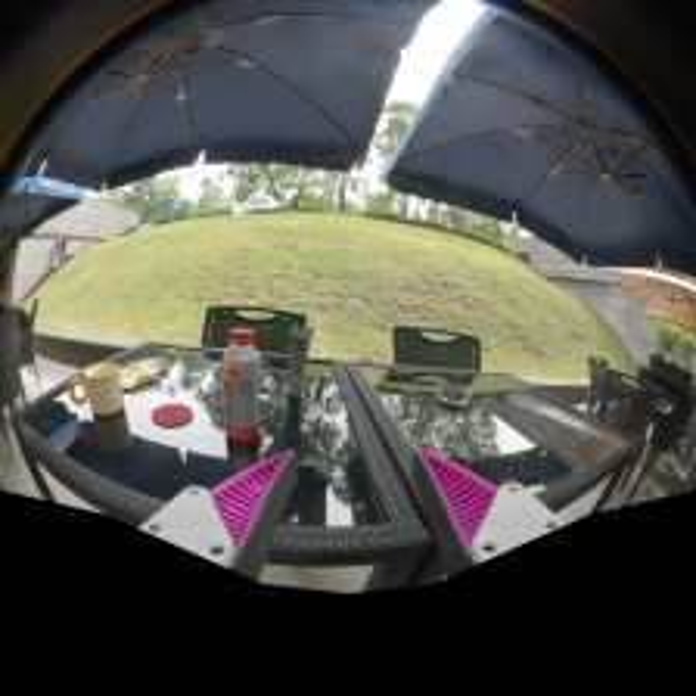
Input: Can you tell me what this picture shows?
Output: A two-fingered gripper with magenta ribbed pads reaches toward glass-topped outdoor tables holding a mug, a bottle and a few other items, with big dark umbrellas overhead and a grassy slope behind.
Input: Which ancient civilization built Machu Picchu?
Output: Machu Picchu was built by the Inca civilization.
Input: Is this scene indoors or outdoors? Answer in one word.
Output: Outdoors
Input: Is it the case that point x=293, y=383 lies farther from the camera than the red-capped bottle seen at x=240, y=389? True or false?
Output: true
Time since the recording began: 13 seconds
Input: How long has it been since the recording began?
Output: It has been 13 seconds since the recording began.
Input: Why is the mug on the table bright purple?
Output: It isn't purple; it's pale yellow.
Input: Where along the depth axis is point x=377, y=265, counting from the camera?
Output: 410 centimeters, roughly.
